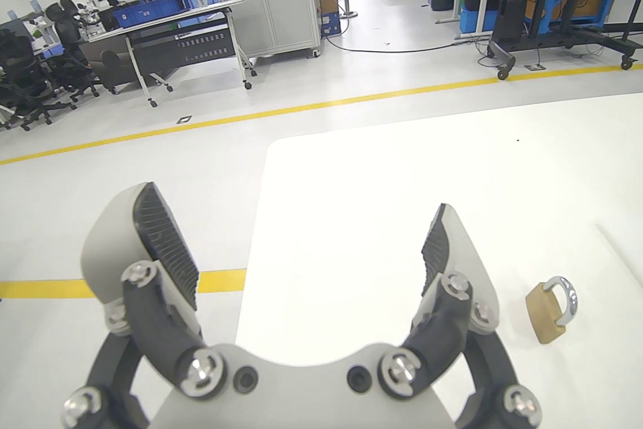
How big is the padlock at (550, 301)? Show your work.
Physical span: about 4.2 cm
Endpoints: (542, 282), (564, 333)
Apparent span = sqrt((564 - 542)^2 + (333 - 282)^2) = 56 px
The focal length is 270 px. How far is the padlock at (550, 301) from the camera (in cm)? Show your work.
Distance = focal length * physical span / apparent span = 270 * 4.2 / 56 = 20.2 cm
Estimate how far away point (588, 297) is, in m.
0.242
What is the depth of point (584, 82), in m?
1.695
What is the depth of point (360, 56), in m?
2.707
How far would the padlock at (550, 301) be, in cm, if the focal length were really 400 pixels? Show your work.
Distance = focal length * physical span / apparent span = 400 * 4.2 / 56 = 30.0 cm
